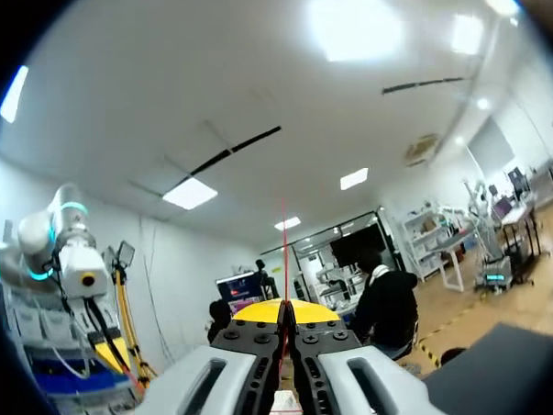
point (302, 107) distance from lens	1746 mm
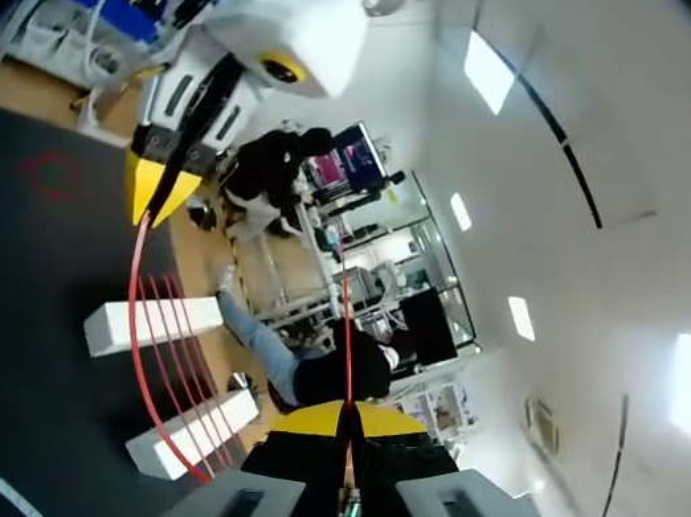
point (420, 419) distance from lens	4031 mm
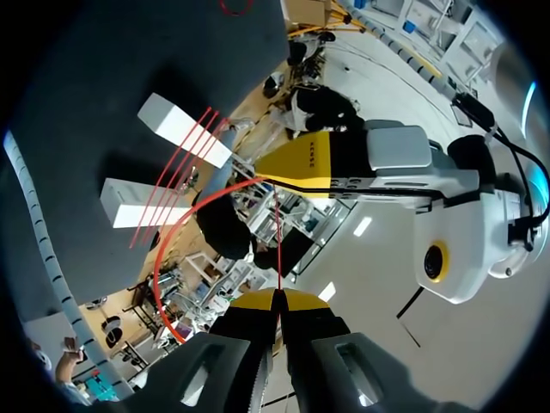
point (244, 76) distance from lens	433 mm
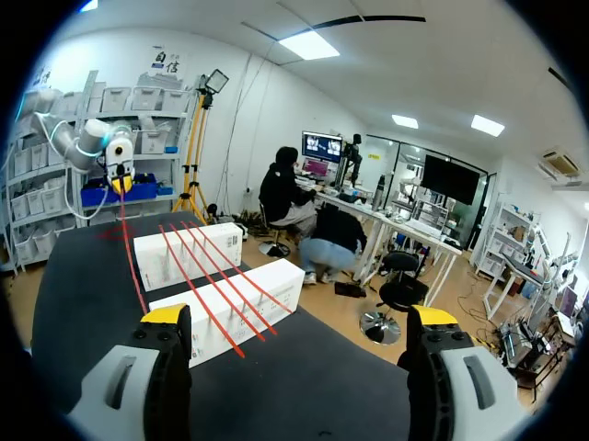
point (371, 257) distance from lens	1791 mm
